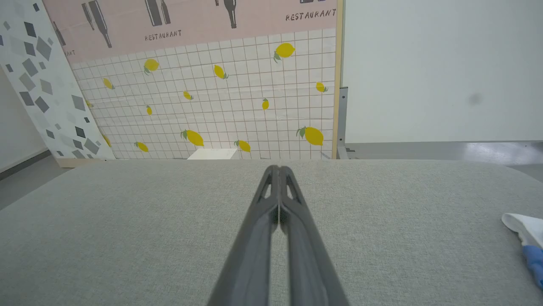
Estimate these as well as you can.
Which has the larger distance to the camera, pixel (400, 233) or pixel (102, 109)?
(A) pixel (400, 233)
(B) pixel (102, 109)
B

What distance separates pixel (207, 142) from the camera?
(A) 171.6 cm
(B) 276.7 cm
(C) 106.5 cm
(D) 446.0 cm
C

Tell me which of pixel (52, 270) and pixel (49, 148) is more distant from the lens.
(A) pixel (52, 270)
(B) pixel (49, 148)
B

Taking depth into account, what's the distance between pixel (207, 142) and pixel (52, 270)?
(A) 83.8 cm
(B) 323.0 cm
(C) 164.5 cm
A

